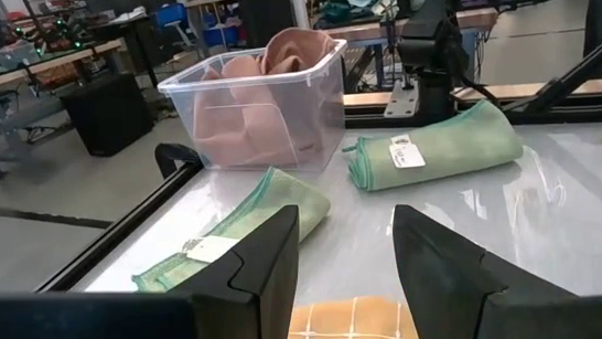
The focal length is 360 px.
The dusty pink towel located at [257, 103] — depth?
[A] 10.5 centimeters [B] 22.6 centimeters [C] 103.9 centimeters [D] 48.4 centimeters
D
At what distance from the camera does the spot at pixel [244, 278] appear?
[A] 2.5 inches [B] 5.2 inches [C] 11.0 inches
A
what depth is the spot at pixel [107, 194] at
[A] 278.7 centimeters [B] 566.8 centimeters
A
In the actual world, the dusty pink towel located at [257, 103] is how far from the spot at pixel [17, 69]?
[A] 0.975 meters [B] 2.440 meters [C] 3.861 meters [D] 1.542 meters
C
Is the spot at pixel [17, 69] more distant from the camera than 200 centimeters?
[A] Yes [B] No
A
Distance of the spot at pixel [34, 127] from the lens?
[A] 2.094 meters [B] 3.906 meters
B
